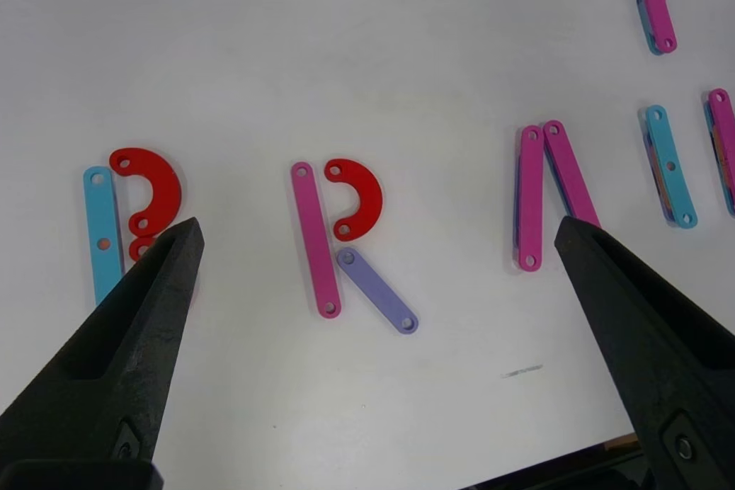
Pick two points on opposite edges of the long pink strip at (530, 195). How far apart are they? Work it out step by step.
True span ≈ 13.0 cm
Endpoints: (529, 270), (531, 126)
Apparent span = sqrt((531 - 529)^2 + (270 - 126)^2) = 144 px
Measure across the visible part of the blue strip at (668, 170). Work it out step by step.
True span ≈ 11.8 cm
Endpoints: (650, 107), (685, 228)
Apparent span = sqrt((685 - 650)^2 + (228 - 107)^2) = 126 px
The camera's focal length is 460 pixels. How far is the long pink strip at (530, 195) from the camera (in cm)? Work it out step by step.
Depth = focal length * true span / apparent span = 460 * 13.0 / 144 = 41.5 cm
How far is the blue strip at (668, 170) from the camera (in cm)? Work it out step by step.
Depth = focal length * true span / apparent span = 460 * 11.8 / 126 = 43.1 cm
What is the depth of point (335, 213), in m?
0.379
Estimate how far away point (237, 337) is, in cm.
35.3
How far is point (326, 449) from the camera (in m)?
0.349
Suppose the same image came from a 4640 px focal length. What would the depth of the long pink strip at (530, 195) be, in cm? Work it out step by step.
Depth = focal length * true span / apparent span = 4640 * 13.0 / 144 = 418.9 cm
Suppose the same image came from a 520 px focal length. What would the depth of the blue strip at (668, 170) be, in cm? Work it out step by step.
Depth = focal length * true span / apparent span = 520 * 11.8 / 126 = 48.7 cm
